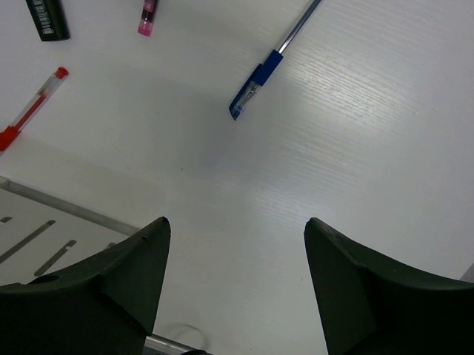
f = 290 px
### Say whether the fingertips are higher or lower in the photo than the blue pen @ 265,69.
lower

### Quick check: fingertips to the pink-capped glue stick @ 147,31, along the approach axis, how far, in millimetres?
167 mm

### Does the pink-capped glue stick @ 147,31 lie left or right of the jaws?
left

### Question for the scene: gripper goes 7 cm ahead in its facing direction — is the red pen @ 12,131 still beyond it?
yep

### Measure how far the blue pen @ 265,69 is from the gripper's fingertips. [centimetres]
14.5 cm

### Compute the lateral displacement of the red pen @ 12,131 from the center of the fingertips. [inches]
left by 8.7 in

